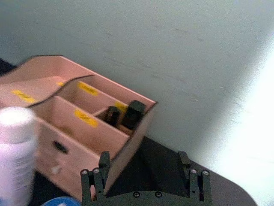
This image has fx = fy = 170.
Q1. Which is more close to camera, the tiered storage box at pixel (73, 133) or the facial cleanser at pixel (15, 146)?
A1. The facial cleanser sits closer.

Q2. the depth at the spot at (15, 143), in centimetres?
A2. 17.2 cm from the camera.

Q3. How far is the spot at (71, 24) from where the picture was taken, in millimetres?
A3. I'd estimate 477 mm.

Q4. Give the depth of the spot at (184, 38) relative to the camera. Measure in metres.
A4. I'd say 0.387 m.

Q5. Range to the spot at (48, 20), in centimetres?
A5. It's 49.8 cm away.

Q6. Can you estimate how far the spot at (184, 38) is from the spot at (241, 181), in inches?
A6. They're about 15.6 in apart.

